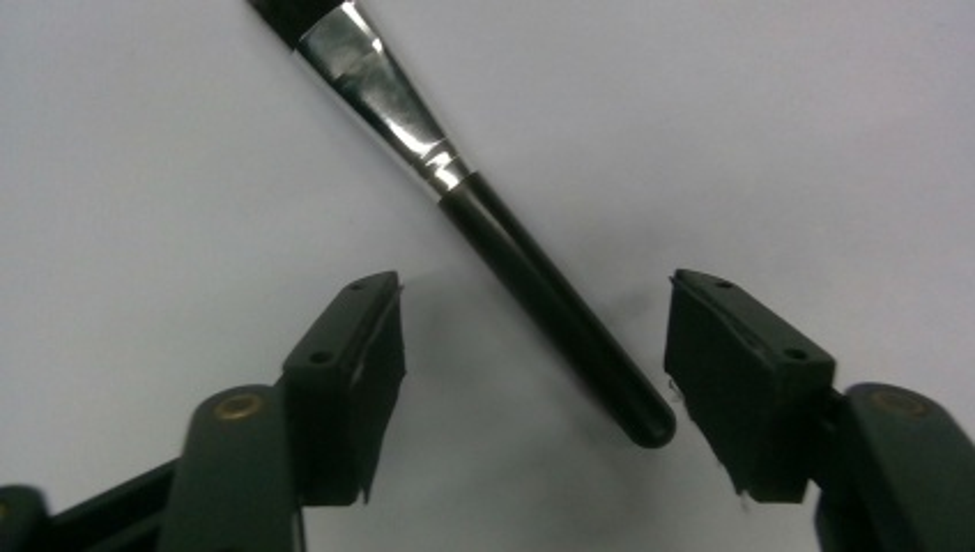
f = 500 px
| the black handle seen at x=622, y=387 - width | 1 cm |
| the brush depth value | 11 cm |
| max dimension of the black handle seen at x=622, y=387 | 7 cm |
